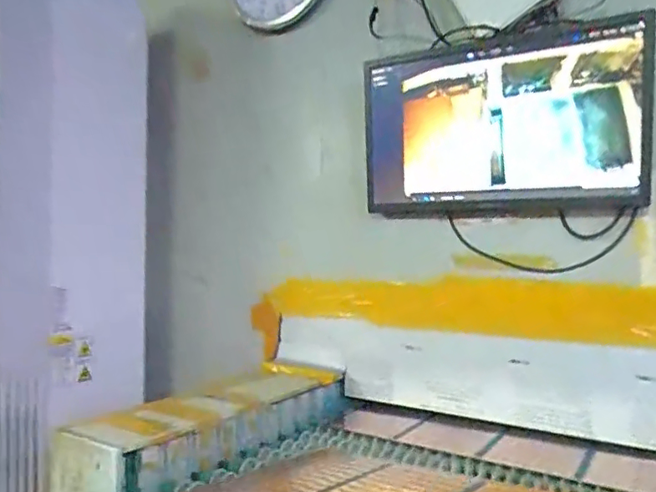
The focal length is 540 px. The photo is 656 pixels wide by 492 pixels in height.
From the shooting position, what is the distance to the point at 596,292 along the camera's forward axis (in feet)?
3.092

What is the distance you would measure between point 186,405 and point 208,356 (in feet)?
1.384

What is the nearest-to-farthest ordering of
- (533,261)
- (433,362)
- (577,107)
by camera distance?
(577,107), (533,261), (433,362)

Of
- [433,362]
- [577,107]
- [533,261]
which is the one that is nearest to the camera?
[577,107]

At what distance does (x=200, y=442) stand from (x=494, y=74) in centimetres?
78.5

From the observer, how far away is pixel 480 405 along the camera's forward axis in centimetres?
102.5

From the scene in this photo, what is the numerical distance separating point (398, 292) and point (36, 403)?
2.584 ft

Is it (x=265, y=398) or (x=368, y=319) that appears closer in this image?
(x=265, y=398)

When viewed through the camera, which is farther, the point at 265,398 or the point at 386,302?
the point at 386,302

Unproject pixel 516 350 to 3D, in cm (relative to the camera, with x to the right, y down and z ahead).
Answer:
(35.3, 19.6, 100.9)

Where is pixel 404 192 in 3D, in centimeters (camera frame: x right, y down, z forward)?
(14.7, -10.3, 105.1)

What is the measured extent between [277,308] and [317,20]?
26.37 inches

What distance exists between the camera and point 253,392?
1.038m

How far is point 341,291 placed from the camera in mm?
1182

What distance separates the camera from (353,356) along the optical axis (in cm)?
117.7

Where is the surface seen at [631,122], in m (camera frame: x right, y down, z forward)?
(0.478, -0.194, 0.855)

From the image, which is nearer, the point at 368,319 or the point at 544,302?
the point at 544,302

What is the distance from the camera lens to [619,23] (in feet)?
2.823

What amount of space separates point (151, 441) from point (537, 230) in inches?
28.48

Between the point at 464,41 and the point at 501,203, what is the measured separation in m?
0.290

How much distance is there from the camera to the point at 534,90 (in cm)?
92.1

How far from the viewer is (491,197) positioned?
0.988 m

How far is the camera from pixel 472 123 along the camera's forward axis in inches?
38.62
